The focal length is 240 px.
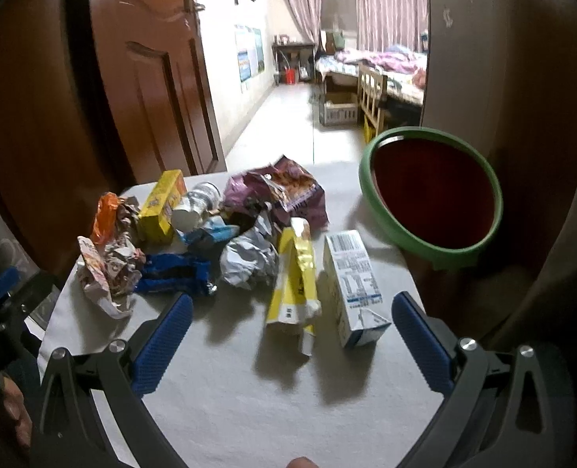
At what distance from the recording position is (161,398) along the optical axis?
0.582 ft

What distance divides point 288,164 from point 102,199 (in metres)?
0.350

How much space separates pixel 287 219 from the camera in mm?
288

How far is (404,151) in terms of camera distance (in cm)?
38.5

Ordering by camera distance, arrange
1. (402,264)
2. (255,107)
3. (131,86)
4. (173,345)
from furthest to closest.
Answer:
(255,107) → (131,86) → (402,264) → (173,345)

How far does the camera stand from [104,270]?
0.236 m

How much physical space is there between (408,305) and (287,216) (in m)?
0.208

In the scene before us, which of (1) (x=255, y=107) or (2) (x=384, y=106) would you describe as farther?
(1) (x=255, y=107)

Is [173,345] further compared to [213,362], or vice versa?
[213,362]

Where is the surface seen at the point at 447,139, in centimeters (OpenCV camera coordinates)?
(28.3, -16.6, 34.0)

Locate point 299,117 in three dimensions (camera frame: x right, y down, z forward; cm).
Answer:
(9.3, -102.6, 197.2)

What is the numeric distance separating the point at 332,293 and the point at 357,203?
0.583ft

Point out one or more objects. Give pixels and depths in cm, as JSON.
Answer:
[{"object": "counter", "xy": [254, 392], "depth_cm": 18.8}]

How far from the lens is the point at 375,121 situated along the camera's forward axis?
1.273 meters

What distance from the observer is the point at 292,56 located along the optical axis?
10.162 feet

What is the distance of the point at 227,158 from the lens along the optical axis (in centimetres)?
148.8

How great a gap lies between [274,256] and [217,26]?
1680mm

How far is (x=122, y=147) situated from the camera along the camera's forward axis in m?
0.419
